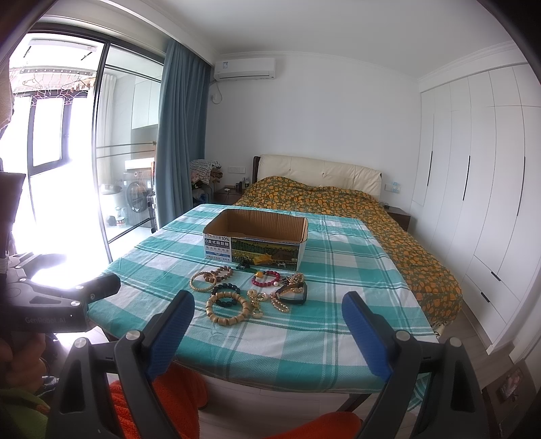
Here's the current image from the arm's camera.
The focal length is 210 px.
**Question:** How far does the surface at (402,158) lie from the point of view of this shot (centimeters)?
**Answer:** 237.2 centimeters

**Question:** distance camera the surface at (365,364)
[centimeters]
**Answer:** 27.9 centimeters

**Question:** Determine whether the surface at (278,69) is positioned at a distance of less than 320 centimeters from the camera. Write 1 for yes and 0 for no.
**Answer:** 1

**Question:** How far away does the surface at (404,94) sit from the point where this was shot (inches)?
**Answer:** 78.3 inches

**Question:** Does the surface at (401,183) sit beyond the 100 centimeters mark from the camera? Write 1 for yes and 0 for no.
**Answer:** 1

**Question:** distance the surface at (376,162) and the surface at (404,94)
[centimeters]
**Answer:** 122.7 centimeters

